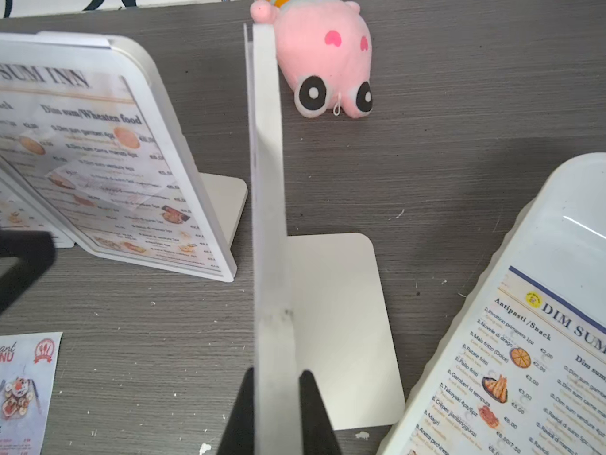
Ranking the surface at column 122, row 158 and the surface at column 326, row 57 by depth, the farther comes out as the surface at column 326, row 57.
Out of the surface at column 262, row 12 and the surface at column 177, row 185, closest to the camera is the surface at column 177, row 185.
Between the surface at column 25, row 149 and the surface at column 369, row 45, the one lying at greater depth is the surface at column 369, row 45.
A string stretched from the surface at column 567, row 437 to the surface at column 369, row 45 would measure 35.8 cm.
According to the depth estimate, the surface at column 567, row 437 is 24.4 cm from the camera.
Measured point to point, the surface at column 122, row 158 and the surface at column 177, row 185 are 3.4 cm apart.
